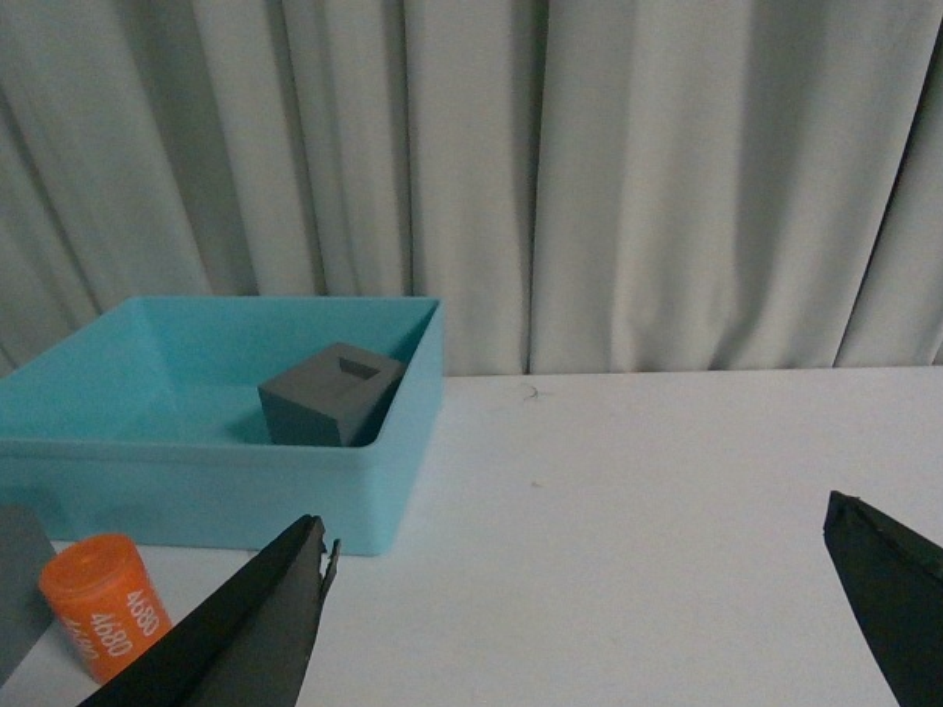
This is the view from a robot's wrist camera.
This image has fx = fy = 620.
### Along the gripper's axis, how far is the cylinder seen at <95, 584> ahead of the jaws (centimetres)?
14.8

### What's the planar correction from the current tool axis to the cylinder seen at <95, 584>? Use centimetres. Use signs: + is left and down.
(22.0, 18.4)

